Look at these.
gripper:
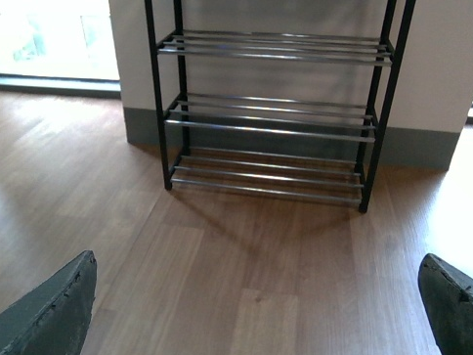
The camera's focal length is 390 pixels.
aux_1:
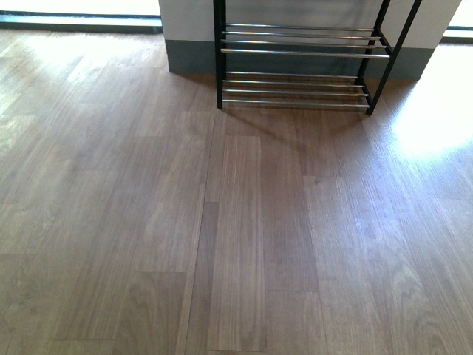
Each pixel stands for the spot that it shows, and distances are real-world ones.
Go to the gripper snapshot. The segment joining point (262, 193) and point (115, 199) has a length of 15.0 in.
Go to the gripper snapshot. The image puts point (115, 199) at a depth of 39.2 in.
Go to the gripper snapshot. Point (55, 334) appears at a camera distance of 3.1 in.
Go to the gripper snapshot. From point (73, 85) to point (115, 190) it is 31.8 in.
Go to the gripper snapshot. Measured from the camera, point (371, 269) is 31.7 in away.
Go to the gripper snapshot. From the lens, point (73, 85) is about 63.5 in away.
